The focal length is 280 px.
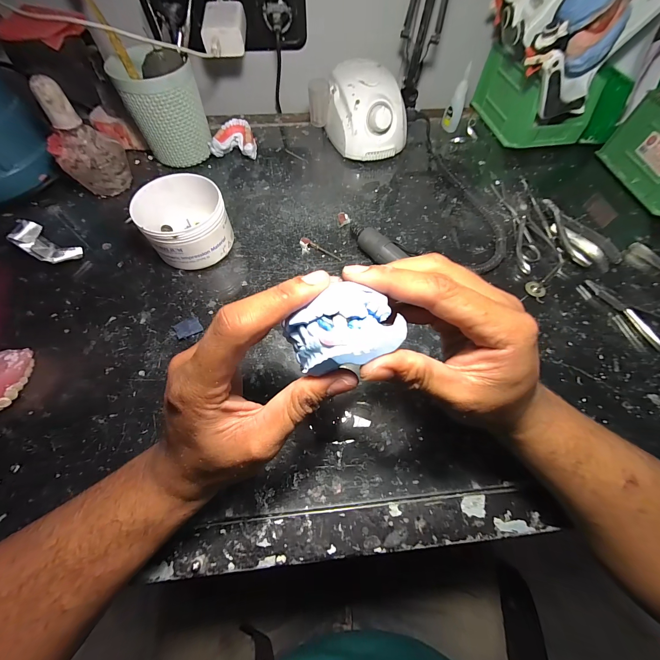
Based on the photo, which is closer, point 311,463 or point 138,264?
point 311,463

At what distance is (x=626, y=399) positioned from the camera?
0.906 ft

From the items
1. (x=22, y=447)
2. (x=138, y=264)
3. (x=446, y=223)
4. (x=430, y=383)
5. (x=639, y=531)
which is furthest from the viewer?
(x=446, y=223)

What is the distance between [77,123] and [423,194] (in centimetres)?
44.0

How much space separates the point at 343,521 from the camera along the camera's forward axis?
0.746 ft

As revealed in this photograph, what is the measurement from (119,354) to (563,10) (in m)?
0.64

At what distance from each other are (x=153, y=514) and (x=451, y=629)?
0.39m

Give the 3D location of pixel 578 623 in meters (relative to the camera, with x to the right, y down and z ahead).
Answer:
(0.570, 0.672, 0.650)

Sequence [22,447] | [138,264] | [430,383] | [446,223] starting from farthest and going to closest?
1. [446,223]
2. [138,264]
3. [22,447]
4. [430,383]

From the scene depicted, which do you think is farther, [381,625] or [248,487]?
[381,625]

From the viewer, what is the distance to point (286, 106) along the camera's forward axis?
49.9 cm

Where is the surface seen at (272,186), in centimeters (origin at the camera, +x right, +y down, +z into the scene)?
(-8.3, -20.8, 41.1)

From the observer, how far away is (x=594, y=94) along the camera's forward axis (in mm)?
405

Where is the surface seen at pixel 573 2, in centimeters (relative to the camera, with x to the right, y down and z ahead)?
(28.7, -38.5, 33.4)

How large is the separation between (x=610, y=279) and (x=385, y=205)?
290mm

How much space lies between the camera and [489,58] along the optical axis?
468 mm

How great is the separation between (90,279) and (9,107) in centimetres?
24.3

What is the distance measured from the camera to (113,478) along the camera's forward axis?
187 millimetres

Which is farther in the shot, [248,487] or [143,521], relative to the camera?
[248,487]

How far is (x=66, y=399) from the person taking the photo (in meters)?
0.26

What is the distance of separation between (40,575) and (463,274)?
28.4cm

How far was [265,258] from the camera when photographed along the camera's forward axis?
1.142ft

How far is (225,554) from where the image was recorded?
21.6cm
